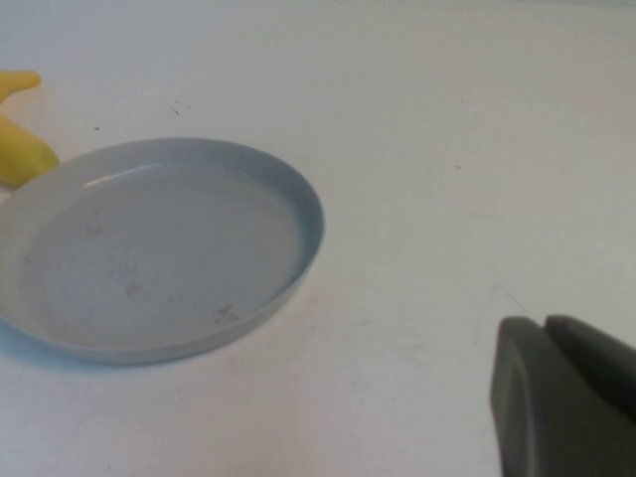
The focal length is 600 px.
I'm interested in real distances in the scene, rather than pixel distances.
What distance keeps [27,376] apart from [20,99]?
28.4 centimetres

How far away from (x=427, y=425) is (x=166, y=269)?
0.537ft

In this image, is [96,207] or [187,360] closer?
[187,360]

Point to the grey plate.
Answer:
[158,249]

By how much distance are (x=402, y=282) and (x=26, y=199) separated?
0.23 metres

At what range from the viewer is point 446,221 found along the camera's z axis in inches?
15.43

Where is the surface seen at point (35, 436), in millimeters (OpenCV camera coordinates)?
(-118, 83, 260)

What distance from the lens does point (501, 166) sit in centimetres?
44.7

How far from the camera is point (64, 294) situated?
0.32 m

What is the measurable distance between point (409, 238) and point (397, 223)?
0.02 meters

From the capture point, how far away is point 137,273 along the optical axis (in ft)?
1.10

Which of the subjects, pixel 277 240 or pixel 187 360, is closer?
pixel 187 360

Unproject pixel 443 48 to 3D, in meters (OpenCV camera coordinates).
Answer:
(0.136, -0.200, 0.610)

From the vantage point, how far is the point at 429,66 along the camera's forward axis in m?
0.57

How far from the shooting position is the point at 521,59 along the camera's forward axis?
0.60 m

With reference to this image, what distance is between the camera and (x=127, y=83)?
0.51m

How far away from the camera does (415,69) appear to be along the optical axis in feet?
1.87

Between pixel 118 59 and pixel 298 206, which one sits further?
pixel 118 59
